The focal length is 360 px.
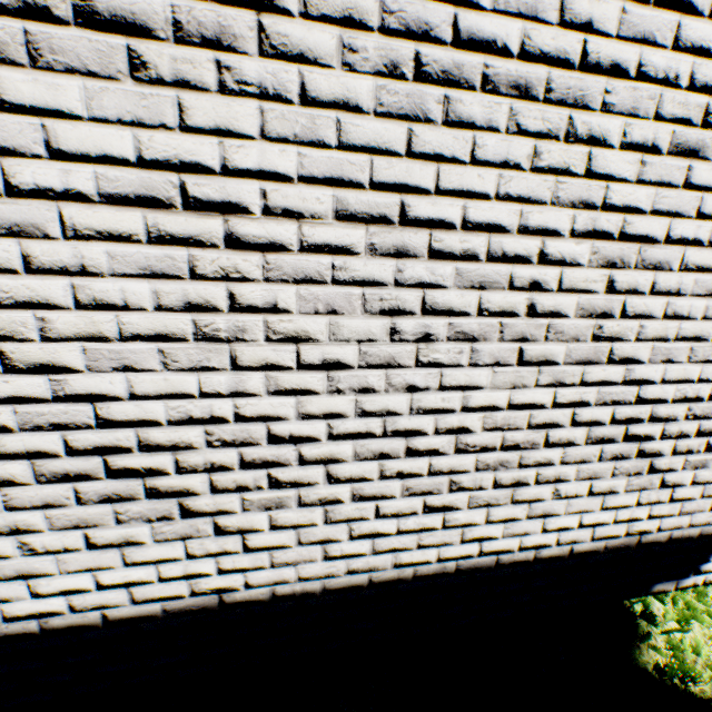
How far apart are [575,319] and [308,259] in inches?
50.0

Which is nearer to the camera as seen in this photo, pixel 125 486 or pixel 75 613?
pixel 125 486

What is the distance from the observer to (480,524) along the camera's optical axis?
1.97 metres

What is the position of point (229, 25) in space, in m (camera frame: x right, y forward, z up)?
(-0.39, 1.09, 1.01)

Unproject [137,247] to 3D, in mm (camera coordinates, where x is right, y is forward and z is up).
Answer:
(-750, 1222, 372)

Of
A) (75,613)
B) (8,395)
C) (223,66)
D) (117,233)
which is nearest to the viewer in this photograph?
(223,66)

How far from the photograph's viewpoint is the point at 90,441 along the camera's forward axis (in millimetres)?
1396

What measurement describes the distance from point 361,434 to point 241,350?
0.65 m

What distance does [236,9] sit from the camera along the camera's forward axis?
1078 mm

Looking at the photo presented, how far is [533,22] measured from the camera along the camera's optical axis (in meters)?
1.25

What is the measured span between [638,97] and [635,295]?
82 cm

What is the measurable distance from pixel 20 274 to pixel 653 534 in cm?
355

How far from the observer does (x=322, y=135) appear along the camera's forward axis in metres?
1.23

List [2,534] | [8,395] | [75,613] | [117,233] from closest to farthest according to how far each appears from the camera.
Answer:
[117,233] < [8,395] < [2,534] < [75,613]

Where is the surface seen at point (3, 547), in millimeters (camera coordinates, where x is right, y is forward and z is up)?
(-1444, 1460, -787)

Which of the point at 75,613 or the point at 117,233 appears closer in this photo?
the point at 117,233

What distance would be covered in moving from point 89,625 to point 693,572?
12.4 feet

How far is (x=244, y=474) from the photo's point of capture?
1.58 m

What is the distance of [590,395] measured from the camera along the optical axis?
184 cm

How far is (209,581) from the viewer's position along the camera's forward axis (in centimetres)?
172

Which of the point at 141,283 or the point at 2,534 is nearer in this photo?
the point at 141,283

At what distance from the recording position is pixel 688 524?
92.8 inches

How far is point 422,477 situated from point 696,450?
5.76 ft
